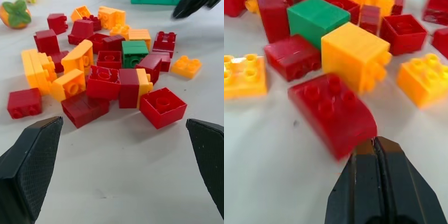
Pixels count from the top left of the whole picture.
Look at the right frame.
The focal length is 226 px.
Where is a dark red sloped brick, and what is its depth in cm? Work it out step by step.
Pixel: (333, 113)
Edges: (312, 127), (355, 95)
Span in the image = sqrt((355 - 312)**2 + (127 - 95)**2) = 54 px
Actual span ~ 3.2 cm
Depth = focal length * actual span / span in the image = 226 * 3.2 / 54 = 13.4 cm
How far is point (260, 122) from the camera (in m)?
0.14
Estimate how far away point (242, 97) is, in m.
0.15
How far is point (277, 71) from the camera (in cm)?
16.7
